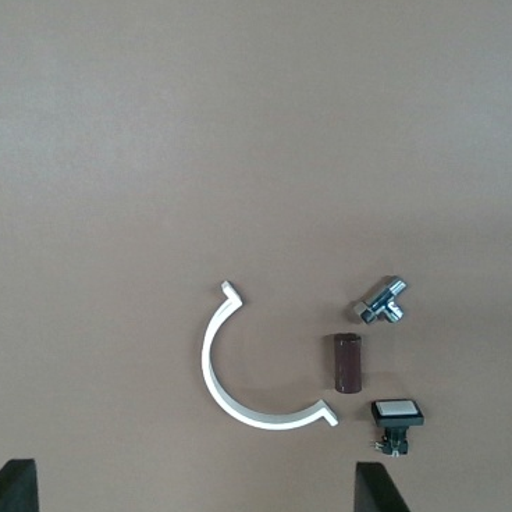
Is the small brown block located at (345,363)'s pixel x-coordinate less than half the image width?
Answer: no
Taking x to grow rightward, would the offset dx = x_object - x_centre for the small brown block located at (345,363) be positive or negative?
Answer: positive
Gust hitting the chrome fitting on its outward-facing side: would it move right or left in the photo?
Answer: left
